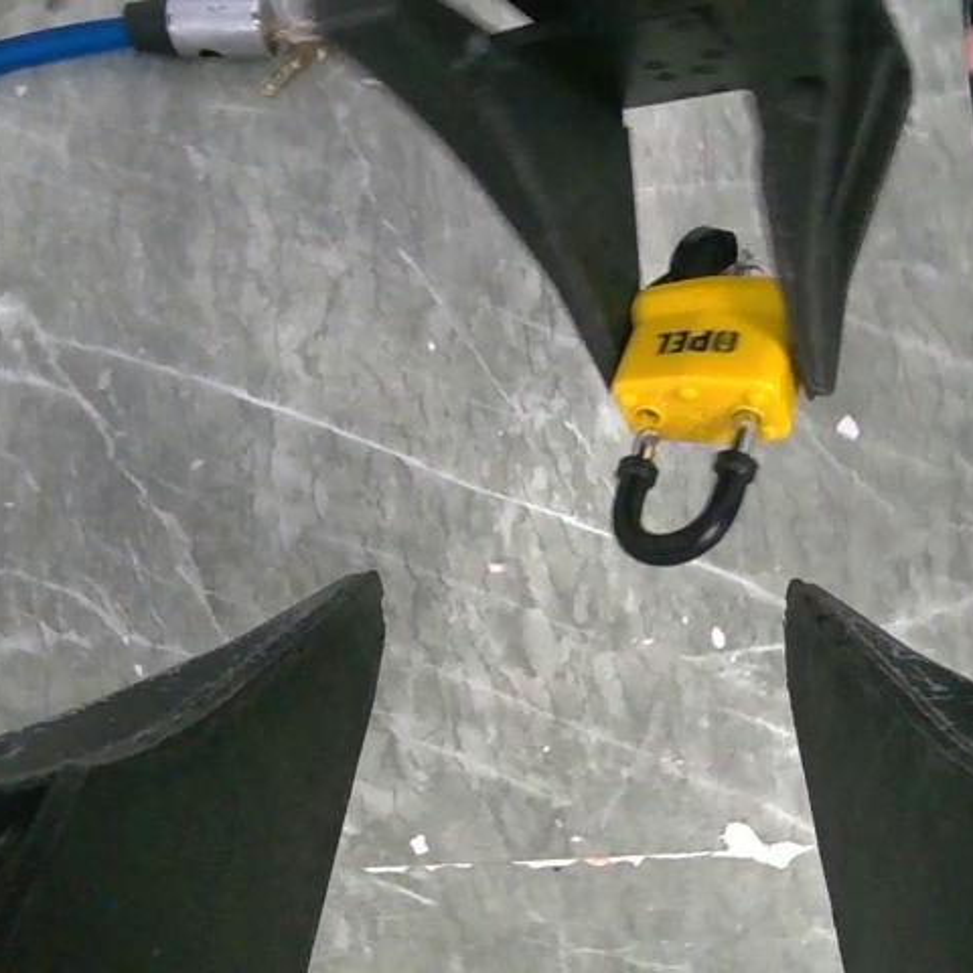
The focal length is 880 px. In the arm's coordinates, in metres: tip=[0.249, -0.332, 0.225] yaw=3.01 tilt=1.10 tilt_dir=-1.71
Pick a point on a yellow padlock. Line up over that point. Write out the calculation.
Yellow padlock: at (706, 384)
Where the gripper would land: (594, 643)
Error right in the image ≈ 0.027 m
Error up in the image ≈ 0.055 m
Image right, in the arm's axes = (cos(yaw), sin(yaw)) = (cos(3.01), sin(3.01)) = (-0.991, 0.131)
Image up, in the arm's axes = (-sin(yaw), cos(yaw)) = (-0.131, -0.991)
Move = error right × image right + error up × image up = 0.027 × (-0.991, 0.131) + 0.055 × (-0.131, -0.991) = (-0.034, -0.051) m
Target = tip + move = (0.249, -0.332) + (-0.034, -0.051) = (0.215, -0.383) m
Distance to move = √((-0.034)² + (-0.051)²) = 0.061 m
Already lined up (within 0.02 m)? 0.061 ≥ 0.02, so no
